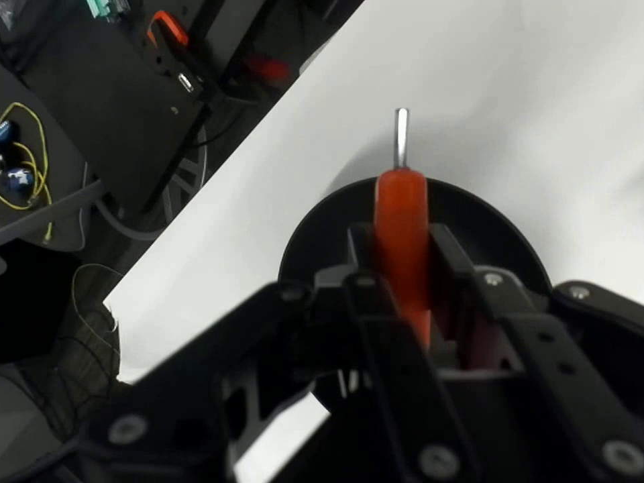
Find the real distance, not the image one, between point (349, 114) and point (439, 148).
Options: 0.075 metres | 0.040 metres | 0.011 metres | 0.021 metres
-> 0.075 metres
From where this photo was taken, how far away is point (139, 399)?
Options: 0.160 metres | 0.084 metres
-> 0.084 metres
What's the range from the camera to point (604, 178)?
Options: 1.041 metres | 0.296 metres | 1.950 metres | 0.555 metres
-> 0.296 metres
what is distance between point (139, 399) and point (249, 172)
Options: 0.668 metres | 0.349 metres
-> 0.349 metres
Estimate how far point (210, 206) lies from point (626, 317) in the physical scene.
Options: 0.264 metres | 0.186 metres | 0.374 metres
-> 0.374 metres
